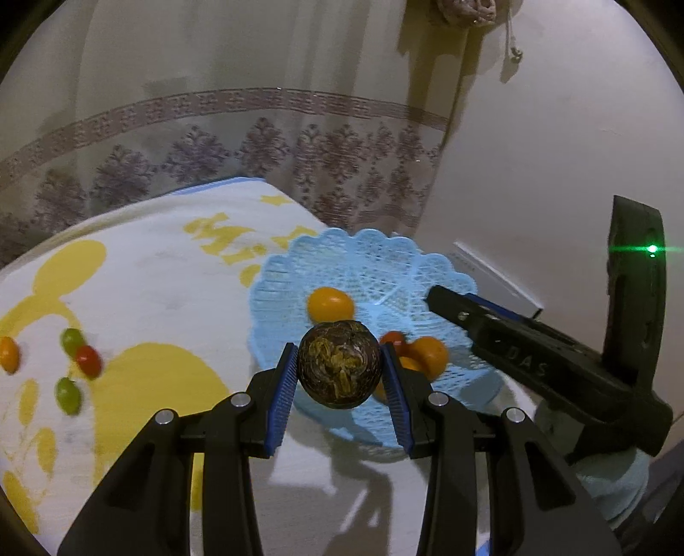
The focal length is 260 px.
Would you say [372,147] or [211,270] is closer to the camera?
[211,270]

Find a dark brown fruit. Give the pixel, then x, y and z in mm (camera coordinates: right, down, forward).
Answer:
[338, 369], at (0, 35, 99)

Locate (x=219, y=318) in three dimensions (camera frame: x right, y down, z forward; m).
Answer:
(-0.113, 0.035, 0.230)

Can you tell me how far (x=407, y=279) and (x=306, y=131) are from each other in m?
0.37

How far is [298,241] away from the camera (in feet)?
0.79

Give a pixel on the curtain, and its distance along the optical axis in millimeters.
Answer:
[255, 128], 473 millimeters

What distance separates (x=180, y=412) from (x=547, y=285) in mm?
994

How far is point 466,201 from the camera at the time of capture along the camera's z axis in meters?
0.83

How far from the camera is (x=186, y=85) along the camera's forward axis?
1.023 ft

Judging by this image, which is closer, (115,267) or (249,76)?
(115,267)

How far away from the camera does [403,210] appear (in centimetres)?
99.1

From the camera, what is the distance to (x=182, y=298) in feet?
0.78

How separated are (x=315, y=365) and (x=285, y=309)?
0.12 m

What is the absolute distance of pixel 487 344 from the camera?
9.9 cm

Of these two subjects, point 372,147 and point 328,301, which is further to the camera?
point 372,147

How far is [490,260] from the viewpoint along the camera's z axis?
83.7 cm

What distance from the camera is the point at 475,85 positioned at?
0.61 m

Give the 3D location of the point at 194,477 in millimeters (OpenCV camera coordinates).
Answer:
(-102, 138, 125)

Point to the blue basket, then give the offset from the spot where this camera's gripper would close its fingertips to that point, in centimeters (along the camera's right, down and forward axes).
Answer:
[274,307], offset (-5.1, -1.4, 7.6)

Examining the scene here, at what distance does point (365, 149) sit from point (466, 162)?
1.448ft
